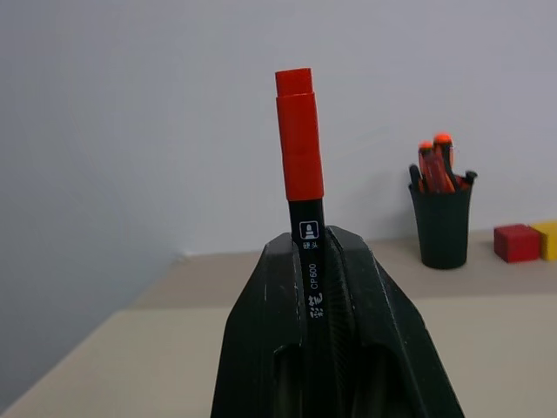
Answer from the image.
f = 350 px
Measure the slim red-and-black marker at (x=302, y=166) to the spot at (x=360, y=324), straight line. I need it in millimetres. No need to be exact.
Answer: Roughly 45 mm.
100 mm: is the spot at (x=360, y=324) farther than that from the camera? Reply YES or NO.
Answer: NO.
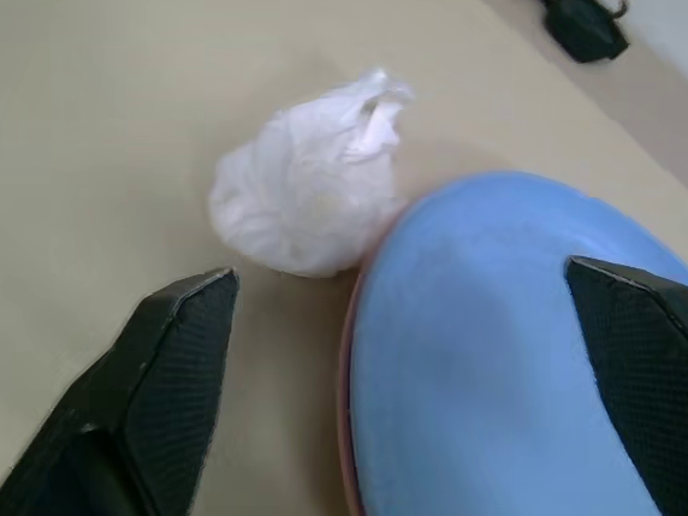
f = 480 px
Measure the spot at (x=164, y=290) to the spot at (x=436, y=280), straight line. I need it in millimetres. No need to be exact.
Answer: Roughly 117 mm.
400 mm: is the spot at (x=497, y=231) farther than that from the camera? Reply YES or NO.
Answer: NO.
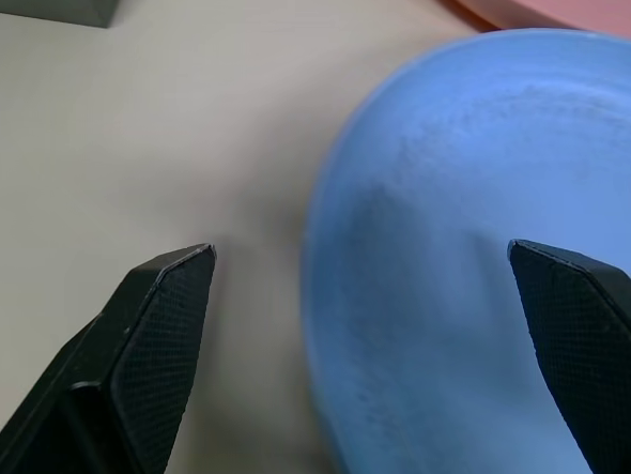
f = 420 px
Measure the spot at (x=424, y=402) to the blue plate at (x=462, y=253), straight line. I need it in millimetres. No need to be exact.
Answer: Roughly 48 mm.
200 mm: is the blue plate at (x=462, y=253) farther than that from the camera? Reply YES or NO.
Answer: NO.
